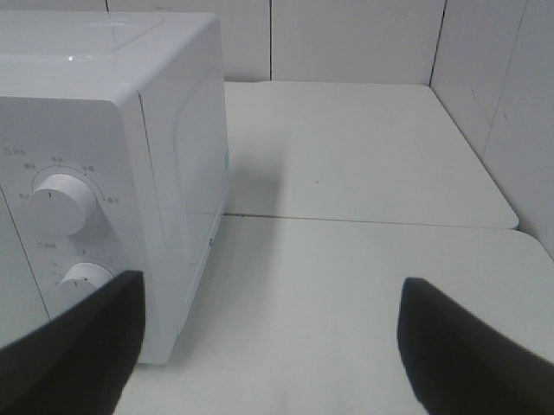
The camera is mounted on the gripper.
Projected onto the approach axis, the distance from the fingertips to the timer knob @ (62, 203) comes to 15 cm.
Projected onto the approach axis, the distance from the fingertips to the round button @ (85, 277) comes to 17 cm.
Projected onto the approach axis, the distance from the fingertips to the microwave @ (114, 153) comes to 16 cm.
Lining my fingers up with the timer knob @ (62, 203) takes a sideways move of 13 cm left.
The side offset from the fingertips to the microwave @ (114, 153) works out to 10 cm left.
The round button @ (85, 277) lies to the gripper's left.
